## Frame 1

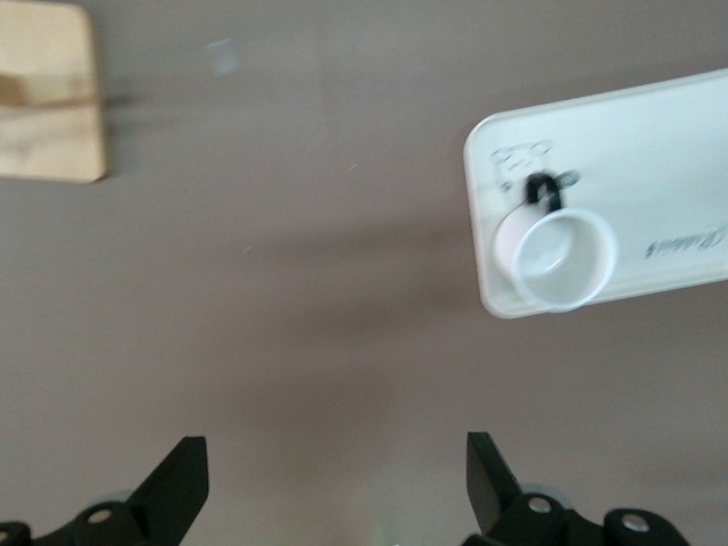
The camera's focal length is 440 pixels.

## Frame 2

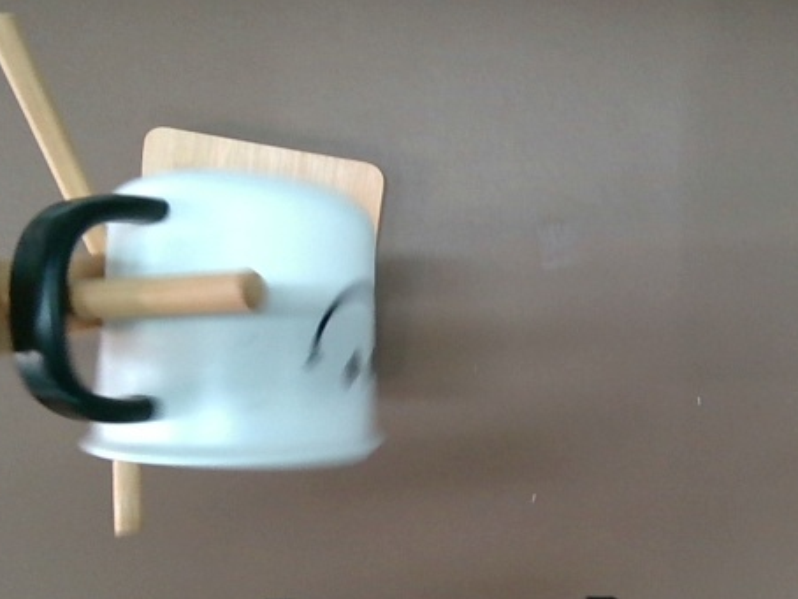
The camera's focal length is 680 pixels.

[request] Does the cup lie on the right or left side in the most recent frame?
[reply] left
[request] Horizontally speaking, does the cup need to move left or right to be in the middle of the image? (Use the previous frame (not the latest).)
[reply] left
